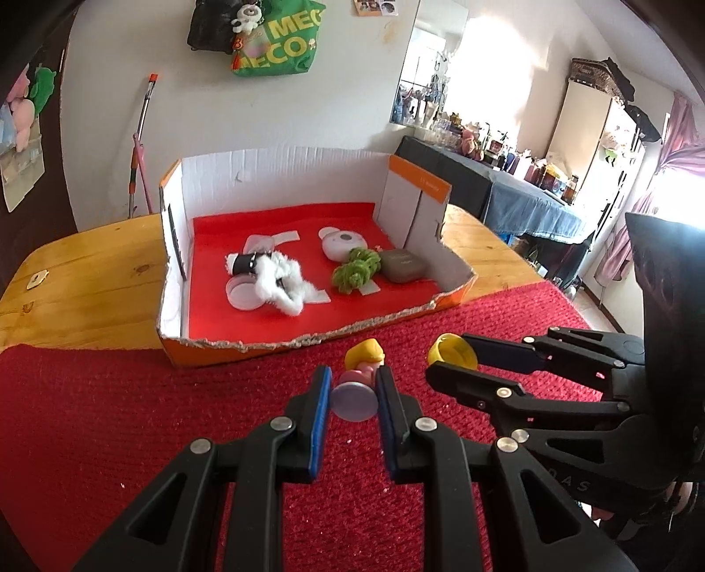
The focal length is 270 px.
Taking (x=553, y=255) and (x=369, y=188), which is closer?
(x=369, y=188)

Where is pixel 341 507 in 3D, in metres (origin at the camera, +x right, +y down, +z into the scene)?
(-0.007, 0.123, 0.131)

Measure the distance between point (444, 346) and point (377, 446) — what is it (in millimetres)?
81

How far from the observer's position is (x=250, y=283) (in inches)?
9.52

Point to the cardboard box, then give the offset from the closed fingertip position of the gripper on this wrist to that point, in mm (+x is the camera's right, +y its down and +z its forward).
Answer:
(282, 172), offset (-88, -200, 168)

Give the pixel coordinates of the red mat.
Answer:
[131,417]

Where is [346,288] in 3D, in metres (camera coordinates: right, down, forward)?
(-0.007, -0.016, 0.259)

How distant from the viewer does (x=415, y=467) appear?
0.212ft

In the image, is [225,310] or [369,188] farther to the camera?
[369,188]

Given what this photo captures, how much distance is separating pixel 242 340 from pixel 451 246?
34.0 cm

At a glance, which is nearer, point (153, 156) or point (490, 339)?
point (490, 339)

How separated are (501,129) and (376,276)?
1579 mm

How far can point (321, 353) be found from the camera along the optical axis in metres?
0.201

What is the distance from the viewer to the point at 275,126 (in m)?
0.995

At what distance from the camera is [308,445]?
7.2 centimetres

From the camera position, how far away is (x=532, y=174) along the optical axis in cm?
118.4

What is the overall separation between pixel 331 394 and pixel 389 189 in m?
0.322

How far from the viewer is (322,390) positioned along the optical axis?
0.316ft

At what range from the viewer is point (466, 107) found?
1.107 metres
